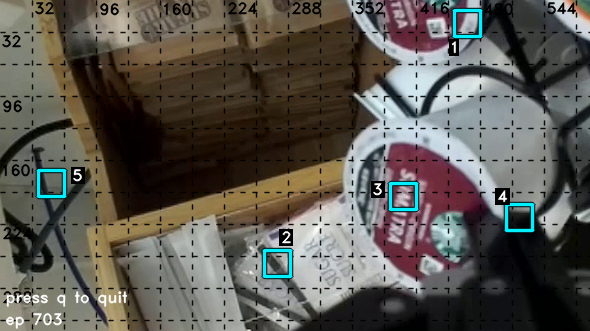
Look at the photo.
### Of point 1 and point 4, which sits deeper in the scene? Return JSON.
{"result": "point 1"}

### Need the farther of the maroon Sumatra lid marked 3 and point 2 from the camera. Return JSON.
{"result": "point 2"}

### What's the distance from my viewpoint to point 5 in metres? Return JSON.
{"result_m": 0.88}

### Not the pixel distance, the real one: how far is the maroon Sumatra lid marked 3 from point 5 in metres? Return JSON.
{"result_m": 0.77}

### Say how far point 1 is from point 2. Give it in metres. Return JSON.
{"result_m": 0.17}

